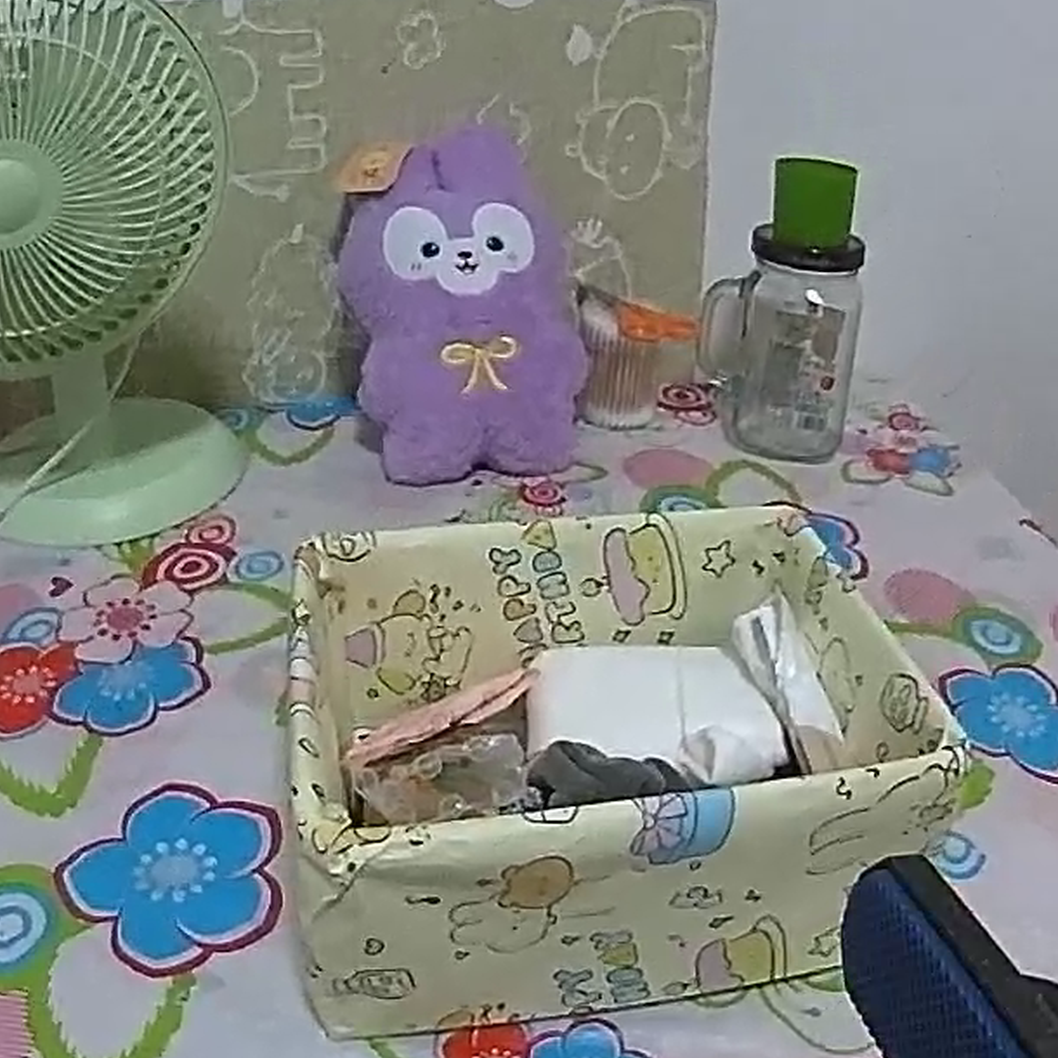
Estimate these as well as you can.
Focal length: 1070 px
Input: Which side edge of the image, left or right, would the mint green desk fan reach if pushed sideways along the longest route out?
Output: Right.
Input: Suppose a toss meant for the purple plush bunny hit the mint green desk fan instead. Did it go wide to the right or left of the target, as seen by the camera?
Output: Left.
